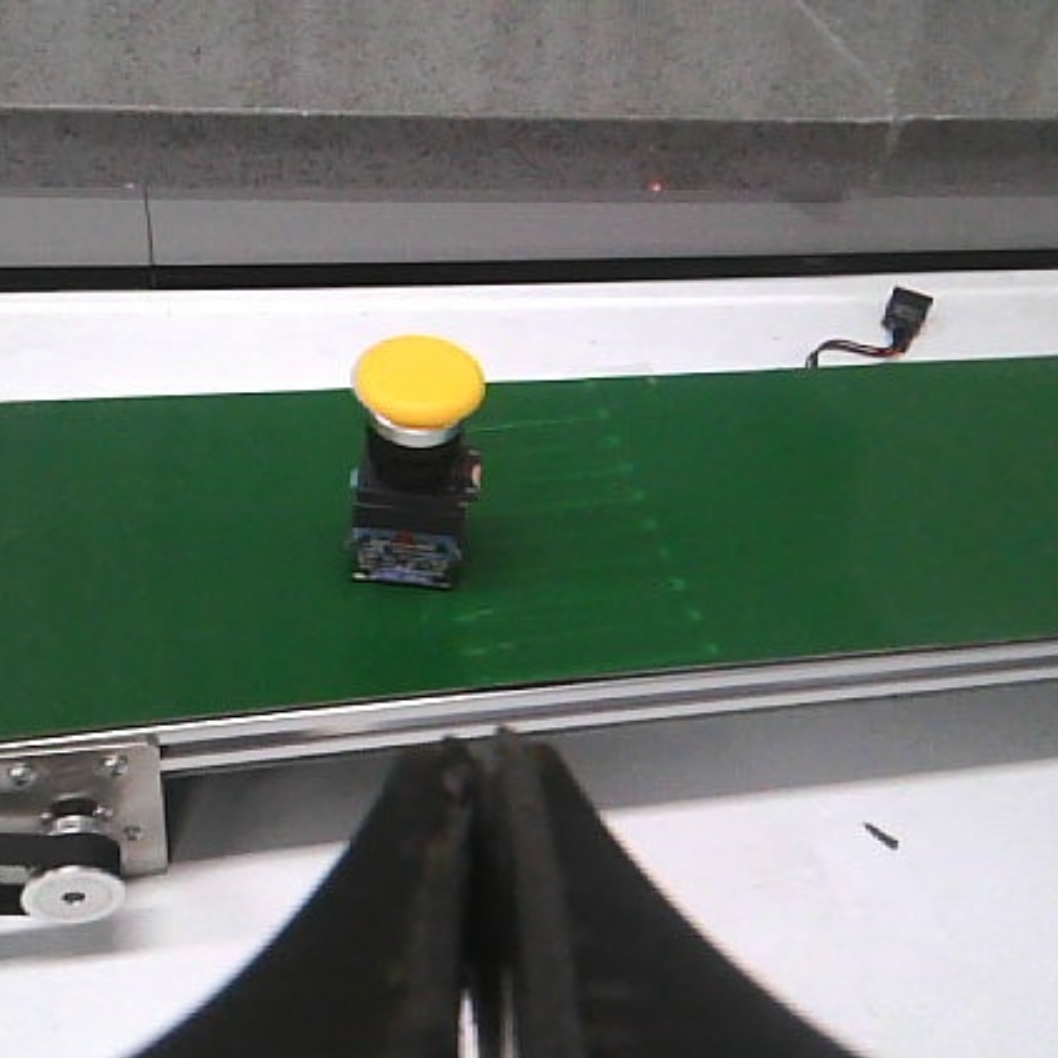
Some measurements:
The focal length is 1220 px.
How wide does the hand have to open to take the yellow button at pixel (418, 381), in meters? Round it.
0.04
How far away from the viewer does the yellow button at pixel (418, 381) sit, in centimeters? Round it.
35
